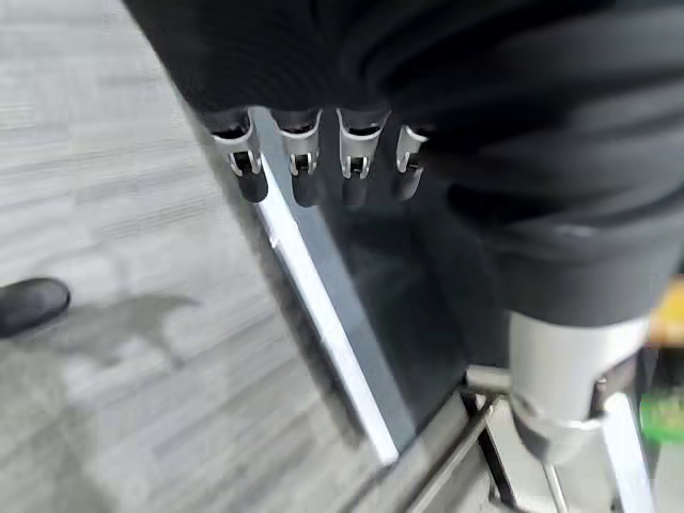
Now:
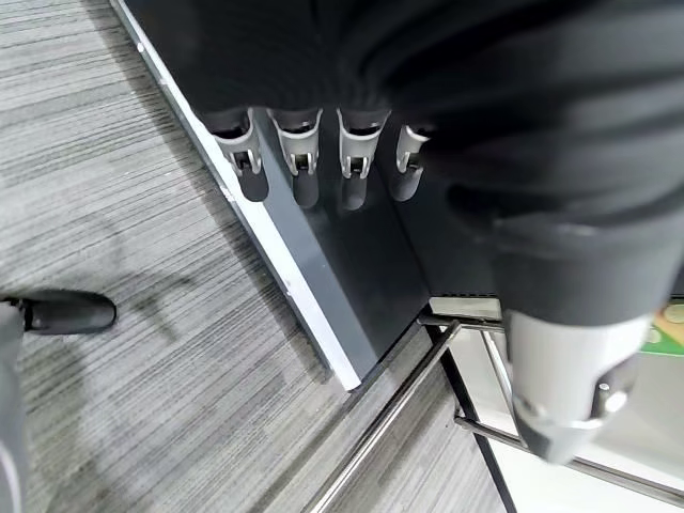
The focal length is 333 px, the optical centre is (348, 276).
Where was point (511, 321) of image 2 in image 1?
on the gripper
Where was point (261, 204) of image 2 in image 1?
[315, 272]
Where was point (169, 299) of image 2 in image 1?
[219, 355]
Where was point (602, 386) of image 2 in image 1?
on the gripper
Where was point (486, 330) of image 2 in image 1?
hidden
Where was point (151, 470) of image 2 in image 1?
out of view
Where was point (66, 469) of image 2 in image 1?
out of view
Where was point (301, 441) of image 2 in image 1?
out of view
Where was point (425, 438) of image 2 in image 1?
out of view
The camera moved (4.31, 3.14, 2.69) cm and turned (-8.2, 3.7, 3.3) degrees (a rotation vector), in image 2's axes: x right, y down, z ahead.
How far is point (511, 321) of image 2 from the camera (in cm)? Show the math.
Match in image 1: it moves with the camera, so can't triangulate
Estimated depth ≈ 6.0 cm
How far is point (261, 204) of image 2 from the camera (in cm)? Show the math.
Match in image 1: (315, 272)
Lens distortion: small
Without the rotation = (315, 272) rotated by (8.2, -3.7, -3.3) degrees = (291, 226)
Shift in x = 291 − 261 = 30 px
Pixels from centre = 291 − 348 = -57 px
Depth = (focal length × move right − pixels from centre × move ahead) / shift = (333 × 4.31 − (-57) × 2.69) / 30 = (1435.23 − (-153.33)) / 30 = 1588.56 / 30 = 53.0 cm
